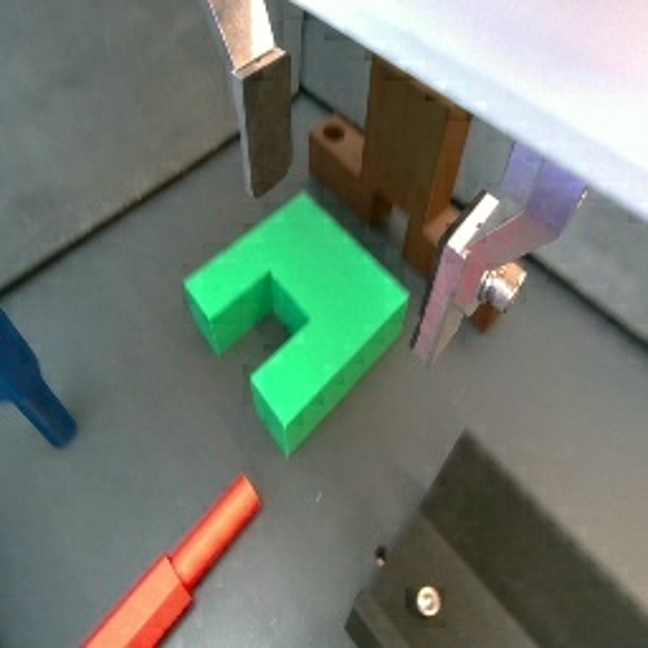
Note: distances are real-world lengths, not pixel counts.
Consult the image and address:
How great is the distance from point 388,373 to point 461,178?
0.505 feet

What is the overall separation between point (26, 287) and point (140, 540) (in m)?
0.174

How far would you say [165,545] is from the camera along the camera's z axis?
0.668 feet

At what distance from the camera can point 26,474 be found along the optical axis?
0.718 feet

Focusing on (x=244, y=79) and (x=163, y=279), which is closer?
(x=244, y=79)

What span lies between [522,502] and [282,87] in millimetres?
172

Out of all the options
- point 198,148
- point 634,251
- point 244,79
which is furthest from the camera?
point 198,148

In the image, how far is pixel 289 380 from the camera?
8.47 inches

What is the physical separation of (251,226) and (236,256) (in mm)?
62

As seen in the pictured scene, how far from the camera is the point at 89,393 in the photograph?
243 mm

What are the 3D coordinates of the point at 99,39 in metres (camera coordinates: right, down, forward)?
(-0.162, -0.162, 0.294)

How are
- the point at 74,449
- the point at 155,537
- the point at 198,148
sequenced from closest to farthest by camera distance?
1. the point at 155,537
2. the point at 74,449
3. the point at 198,148

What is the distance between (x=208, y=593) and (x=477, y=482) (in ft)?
0.451

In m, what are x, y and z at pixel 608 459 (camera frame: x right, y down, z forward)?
(0.171, 0.058, 0.229)

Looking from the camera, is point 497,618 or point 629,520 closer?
point 497,618

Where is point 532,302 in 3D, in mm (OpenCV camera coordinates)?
(155, -13, 282)

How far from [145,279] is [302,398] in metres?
0.149

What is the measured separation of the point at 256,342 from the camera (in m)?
0.262

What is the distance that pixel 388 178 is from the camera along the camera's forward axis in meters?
0.275

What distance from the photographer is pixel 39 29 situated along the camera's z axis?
0.900 ft

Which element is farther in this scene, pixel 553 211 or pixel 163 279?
pixel 163 279

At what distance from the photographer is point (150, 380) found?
0.248m

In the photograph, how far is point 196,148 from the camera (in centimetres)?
33.9
